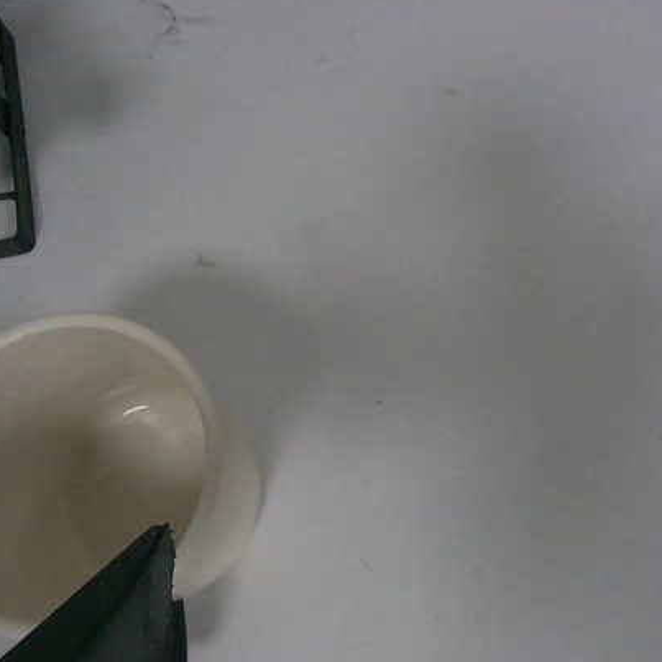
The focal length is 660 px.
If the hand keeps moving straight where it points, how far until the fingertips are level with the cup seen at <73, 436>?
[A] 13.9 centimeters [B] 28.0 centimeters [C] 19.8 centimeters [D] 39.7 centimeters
A
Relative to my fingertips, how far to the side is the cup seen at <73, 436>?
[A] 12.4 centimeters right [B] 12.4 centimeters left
B
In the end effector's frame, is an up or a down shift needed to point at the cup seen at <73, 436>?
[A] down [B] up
A
